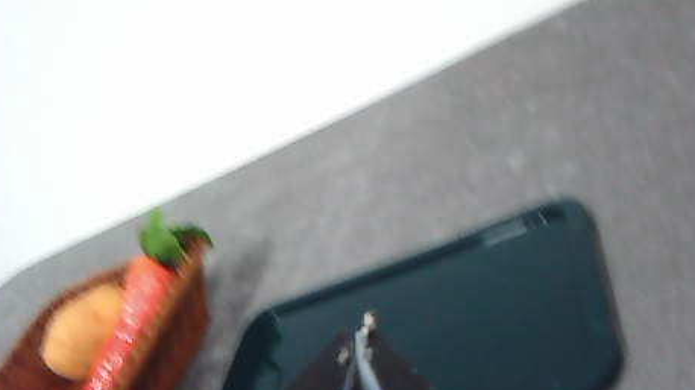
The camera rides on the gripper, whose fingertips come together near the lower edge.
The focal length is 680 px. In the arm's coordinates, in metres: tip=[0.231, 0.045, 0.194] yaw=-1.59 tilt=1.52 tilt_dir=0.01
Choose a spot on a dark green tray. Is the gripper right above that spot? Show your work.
Dark green tray: pixel (501, 314)
Spot straight below the gripper: below the image
Offset right in the image ≈ 0.010 m
Offset up in the image ≈ 0.235 m
Image right, in the arm's axes = (cos(yaw), sin(yaw)) = (cos(-1.59), sin(-1.59)) = (-0.019, -1.000)
Image up, in the arm's axes = (-sin(yaw), cos(yaw)) = (1.000, -0.019)
Move = offset right * image right + offset up * image up = 0.010 * (-0.019, -1.000) + 0.235 * (1.000, -0.019) = (0.235, -0.014) m
Target = tip + move = (0.231, 0.045) + (0.235, -0.014) = (0.466, 0.031) m
Distance to move = sqrt(0.235^2 + (-0.014)^2) = 0.235 m
Lined up (within 0.02 m)? 0.235 >= 0.02, so no
